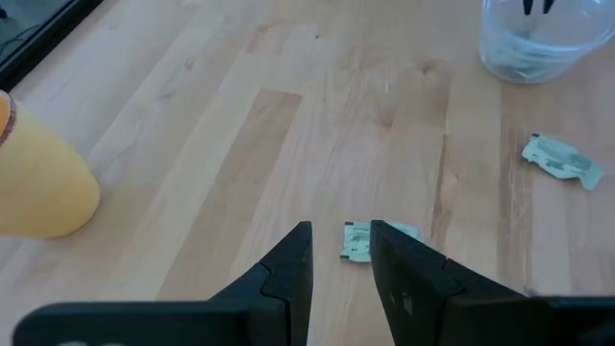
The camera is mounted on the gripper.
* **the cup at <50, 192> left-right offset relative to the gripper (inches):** 8 to the left
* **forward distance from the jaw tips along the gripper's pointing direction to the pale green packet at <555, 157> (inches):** 6
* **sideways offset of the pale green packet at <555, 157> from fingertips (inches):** 8 to the right
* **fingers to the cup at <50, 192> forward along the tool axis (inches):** 4
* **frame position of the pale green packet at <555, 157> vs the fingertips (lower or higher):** higher
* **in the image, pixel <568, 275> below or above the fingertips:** below
